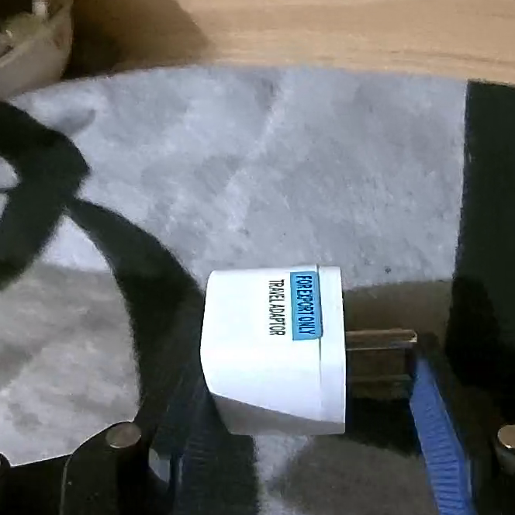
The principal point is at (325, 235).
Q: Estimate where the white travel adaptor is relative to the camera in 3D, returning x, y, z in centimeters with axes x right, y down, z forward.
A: (-0.8, 2.2, 8.9)
